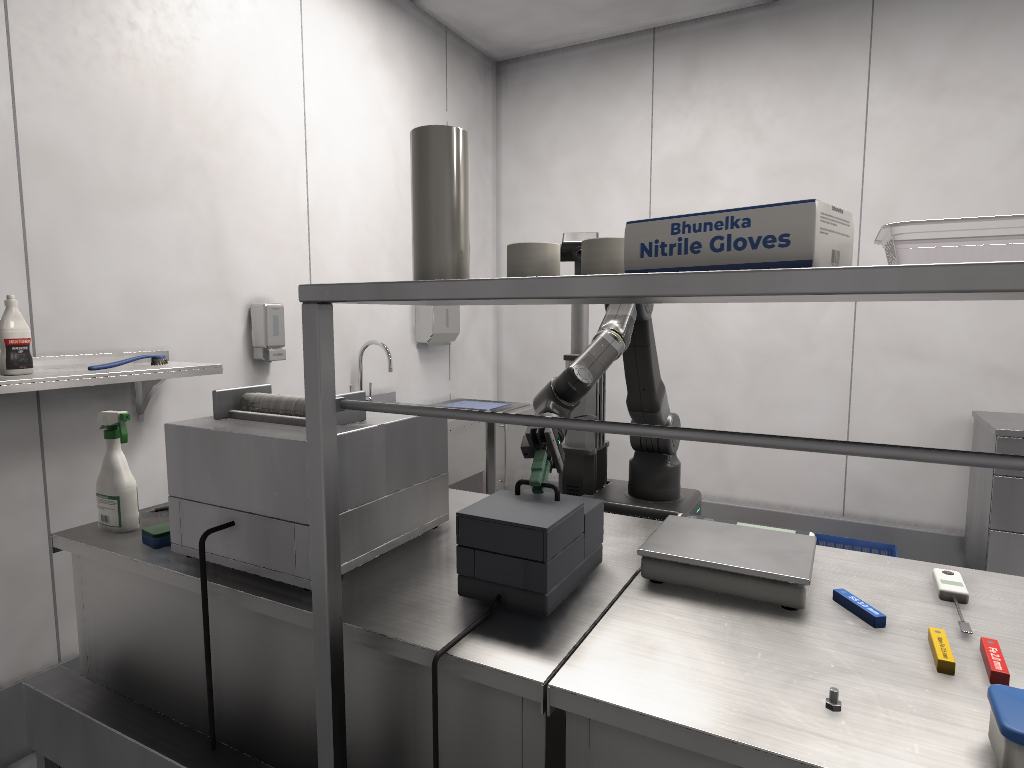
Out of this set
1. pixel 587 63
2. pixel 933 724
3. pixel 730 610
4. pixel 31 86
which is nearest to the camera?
pixel 933 724

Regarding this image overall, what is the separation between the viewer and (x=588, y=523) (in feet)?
3.73

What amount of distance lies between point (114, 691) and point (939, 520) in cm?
369.8

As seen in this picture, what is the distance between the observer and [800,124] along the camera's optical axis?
346.3 cm

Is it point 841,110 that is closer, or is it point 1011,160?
point 1011,160

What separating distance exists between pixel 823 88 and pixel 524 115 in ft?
5.96

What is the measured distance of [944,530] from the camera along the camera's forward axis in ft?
10.89

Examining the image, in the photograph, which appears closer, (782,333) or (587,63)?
(782,333)

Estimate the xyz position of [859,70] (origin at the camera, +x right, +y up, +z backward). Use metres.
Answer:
(1.830, 1.651, -3.309)

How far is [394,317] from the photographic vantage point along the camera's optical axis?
3479mm

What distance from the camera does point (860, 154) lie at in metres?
3.34

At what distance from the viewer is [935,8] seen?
10.281 feet

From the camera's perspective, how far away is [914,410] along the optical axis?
3.34m

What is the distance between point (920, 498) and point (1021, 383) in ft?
2.44

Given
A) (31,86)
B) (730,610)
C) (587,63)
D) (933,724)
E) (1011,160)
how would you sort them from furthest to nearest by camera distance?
(587,63) → (1011,160) → (31,86) → (730,610) → (933,724)

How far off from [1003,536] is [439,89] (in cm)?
365.2

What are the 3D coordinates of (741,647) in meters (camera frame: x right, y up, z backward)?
(0.332, -0.381, -0.908)

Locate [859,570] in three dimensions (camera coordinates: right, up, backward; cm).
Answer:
(65.4, -35.1, -118.3)

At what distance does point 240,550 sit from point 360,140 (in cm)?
255.4

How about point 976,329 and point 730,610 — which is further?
point 976,329

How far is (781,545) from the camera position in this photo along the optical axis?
1135 millimetres

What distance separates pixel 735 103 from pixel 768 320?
125.9 cm

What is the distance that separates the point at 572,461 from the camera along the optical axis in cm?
180.2
